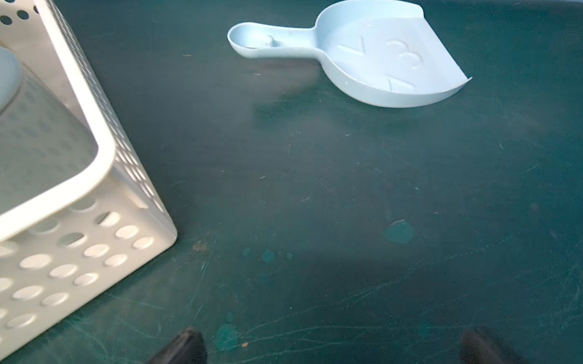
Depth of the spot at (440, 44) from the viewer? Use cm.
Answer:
I'd say 27.7 cm.
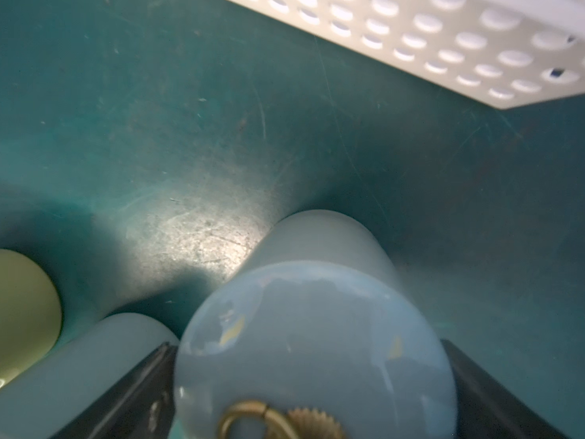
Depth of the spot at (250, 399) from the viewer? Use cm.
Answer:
I'd say 7.1 cm.
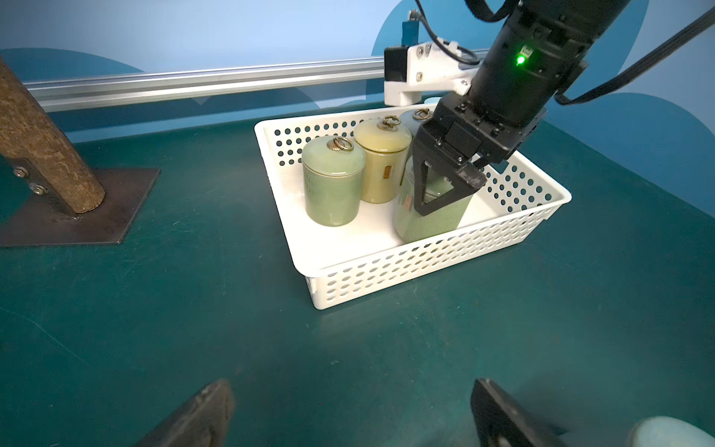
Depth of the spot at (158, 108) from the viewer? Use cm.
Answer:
I'd say 43.8 cm.
